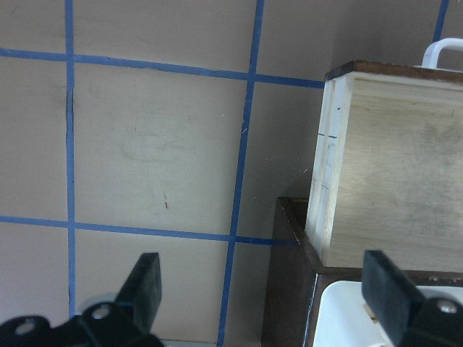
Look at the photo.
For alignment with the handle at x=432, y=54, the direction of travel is right.
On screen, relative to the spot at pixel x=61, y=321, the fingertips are higher.
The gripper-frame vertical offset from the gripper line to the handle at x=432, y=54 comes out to 4.5 inches up.
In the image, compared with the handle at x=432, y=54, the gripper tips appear lower.
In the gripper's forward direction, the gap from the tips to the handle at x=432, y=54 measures 7.2 inches.
